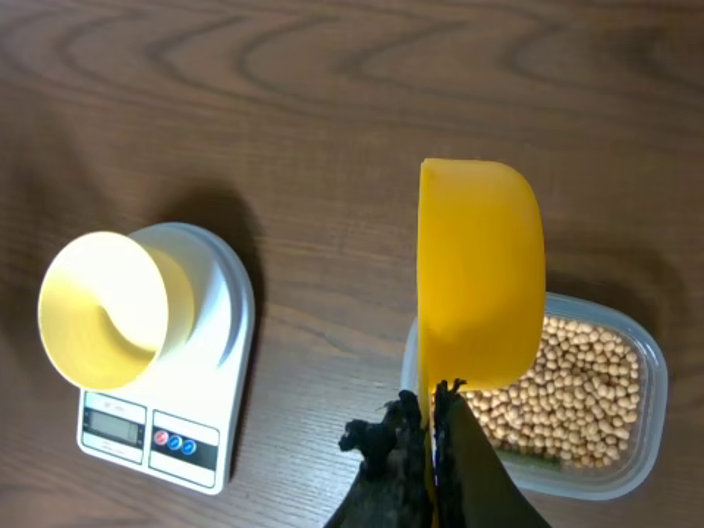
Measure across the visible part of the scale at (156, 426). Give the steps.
True span ≈ 21.9 cm
Opposite edges: (143, 471), (216, 237)
Span in pixels = √((216 − 143)² + (471 − 237)²) = 245 px
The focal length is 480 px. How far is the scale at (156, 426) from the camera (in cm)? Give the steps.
Depth = focal length × true span / span in pixels = 480 × 21.9 / 245 = 42.9 cm
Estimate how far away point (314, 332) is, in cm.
40.3
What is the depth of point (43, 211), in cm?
46.8
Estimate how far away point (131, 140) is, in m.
0.449
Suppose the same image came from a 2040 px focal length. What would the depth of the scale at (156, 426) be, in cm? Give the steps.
Depth = focal length × true span / span in pixels = 2040 × 21.9 / 245 = 182.4 cm
